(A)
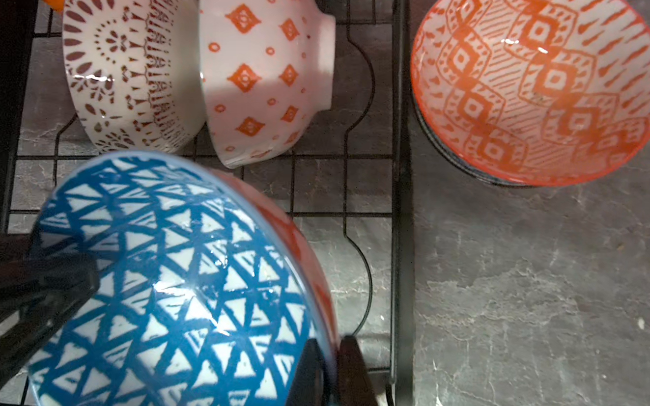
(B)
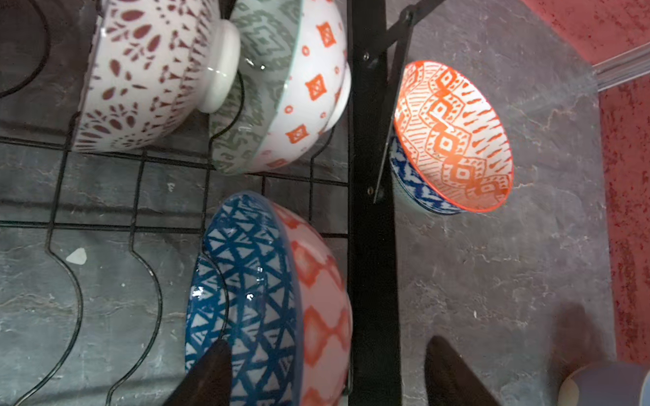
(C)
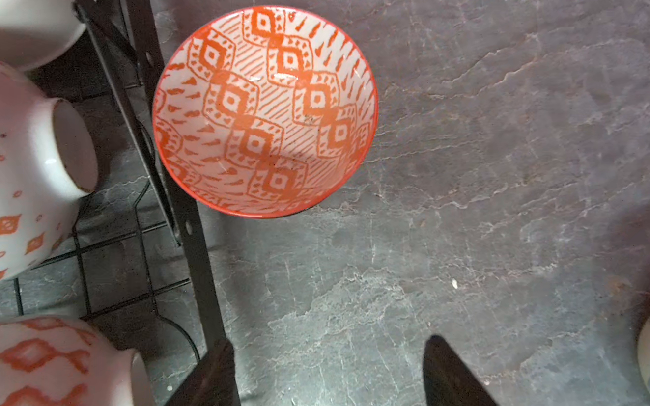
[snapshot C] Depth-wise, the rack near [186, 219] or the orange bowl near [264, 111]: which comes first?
the rack
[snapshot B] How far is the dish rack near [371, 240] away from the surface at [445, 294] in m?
0.136 m
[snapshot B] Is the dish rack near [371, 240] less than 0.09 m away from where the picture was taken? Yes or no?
no
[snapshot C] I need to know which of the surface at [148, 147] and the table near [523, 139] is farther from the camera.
the table near [523, 139]
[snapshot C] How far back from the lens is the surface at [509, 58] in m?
0.270 m
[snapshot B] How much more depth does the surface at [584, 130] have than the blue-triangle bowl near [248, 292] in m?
0.295 m
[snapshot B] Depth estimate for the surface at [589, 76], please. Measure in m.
0.545 m
